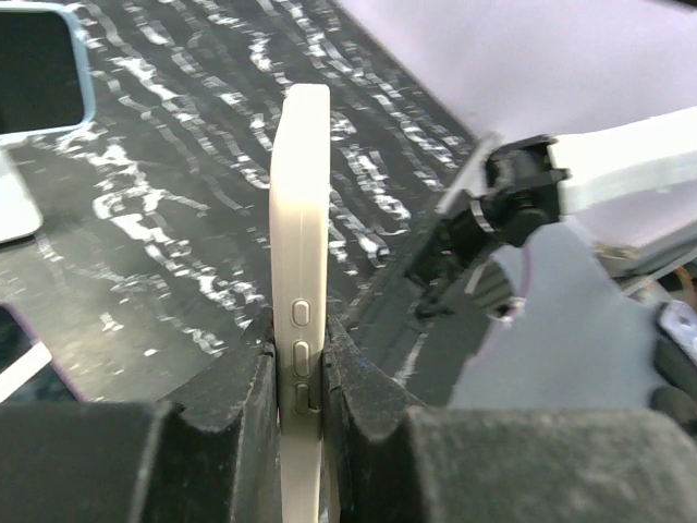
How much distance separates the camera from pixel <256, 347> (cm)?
Its depth is about 10.7 cm.
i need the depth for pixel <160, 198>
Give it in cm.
38.7 cm from the camera.
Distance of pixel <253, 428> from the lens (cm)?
It's about 6.7 cm away.
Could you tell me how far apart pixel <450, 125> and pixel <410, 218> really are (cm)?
Approximately 23.7 cm.
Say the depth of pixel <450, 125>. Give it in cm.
Estimated at 72.1 cm.
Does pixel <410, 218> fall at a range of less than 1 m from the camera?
Yes
